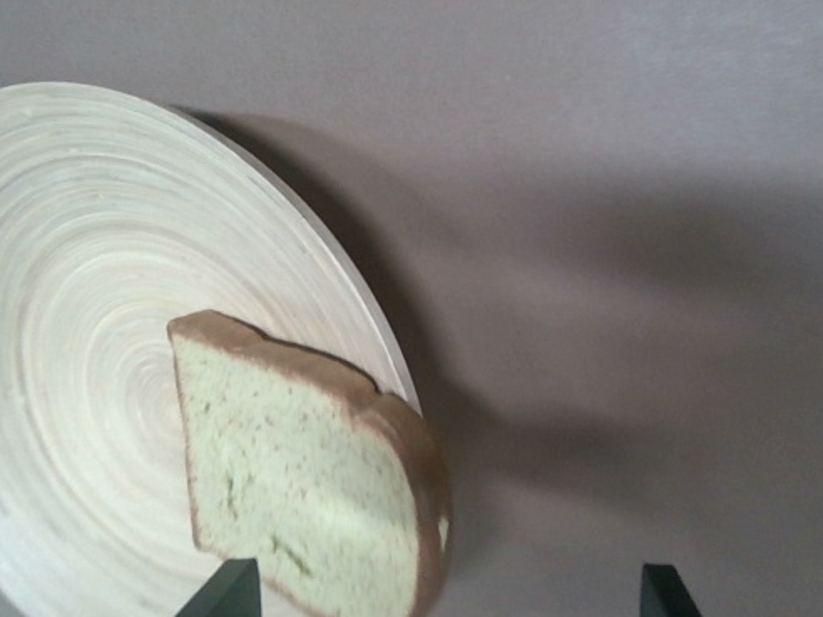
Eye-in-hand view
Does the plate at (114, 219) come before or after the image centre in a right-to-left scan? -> After.
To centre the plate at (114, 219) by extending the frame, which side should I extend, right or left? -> Left.
